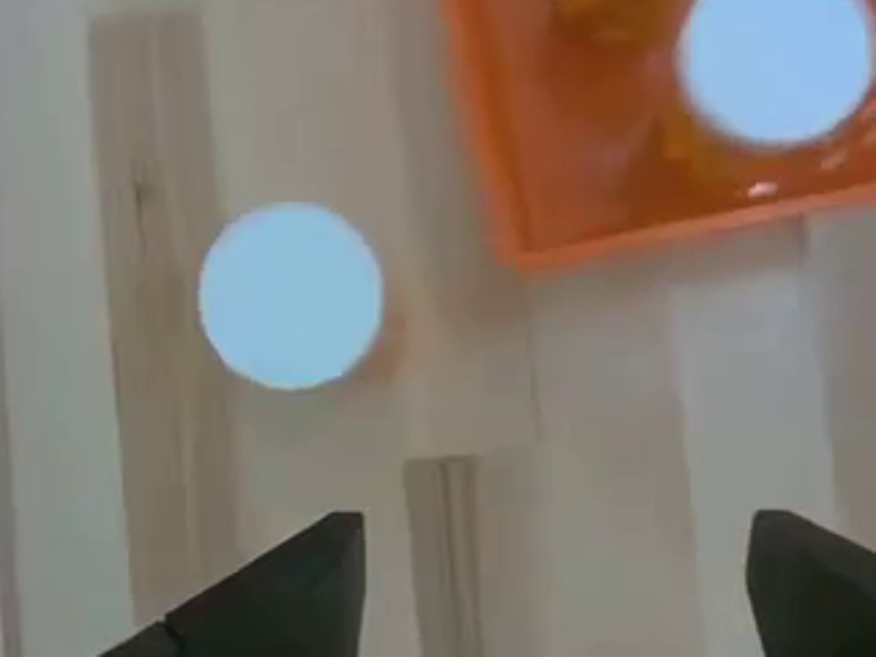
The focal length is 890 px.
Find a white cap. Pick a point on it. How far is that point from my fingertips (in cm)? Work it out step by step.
Where the fingertips would meet: pixel (562, 542), depth ≈ 10.9 cm
White cap: pixel (293, 273), depth ≈ 21.2 cm
Ahead = object depth − fingertip depth = 21.2 − 10.9 = 10.3 cm
Right of the fingertips ≈ -5.4 cm
Down from the fingertips ≈ -4.7 cm
Total distance = √(ahead² + right² + down²) = √(10.3² + (-5.4)² + (-4.7)²) = 12.5 cm
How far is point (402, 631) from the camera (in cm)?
27.5
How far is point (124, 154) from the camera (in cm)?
28.4
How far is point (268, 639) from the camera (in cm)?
7.1
